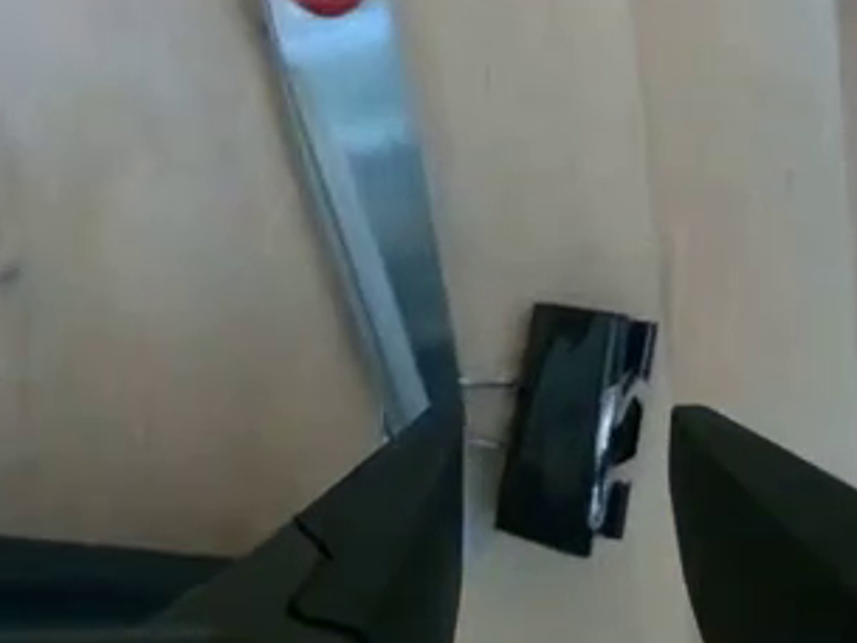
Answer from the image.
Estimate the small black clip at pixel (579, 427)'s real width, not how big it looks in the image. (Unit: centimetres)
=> 1.9 centimeters
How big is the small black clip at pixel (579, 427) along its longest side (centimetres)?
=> 3.3 centimeters
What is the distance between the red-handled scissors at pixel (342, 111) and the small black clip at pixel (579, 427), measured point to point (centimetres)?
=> 5.2 centimeters
